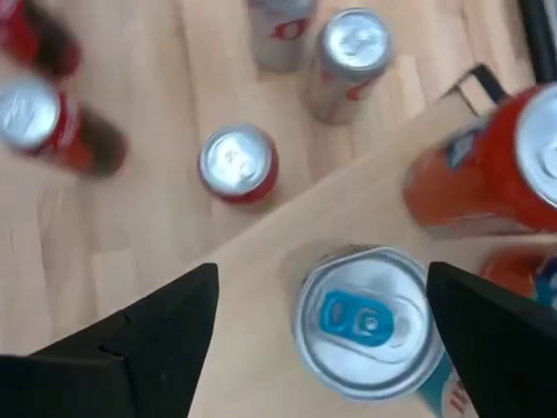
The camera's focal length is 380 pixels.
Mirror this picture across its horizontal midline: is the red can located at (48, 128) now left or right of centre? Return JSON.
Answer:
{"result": "left"}
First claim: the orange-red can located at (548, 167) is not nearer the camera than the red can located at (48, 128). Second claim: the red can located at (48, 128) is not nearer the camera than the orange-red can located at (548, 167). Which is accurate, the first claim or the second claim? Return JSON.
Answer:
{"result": "the second claim"}
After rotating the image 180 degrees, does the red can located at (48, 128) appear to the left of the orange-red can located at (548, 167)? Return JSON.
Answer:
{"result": "no"}
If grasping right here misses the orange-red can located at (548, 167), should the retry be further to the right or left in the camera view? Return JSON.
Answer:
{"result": "right"}
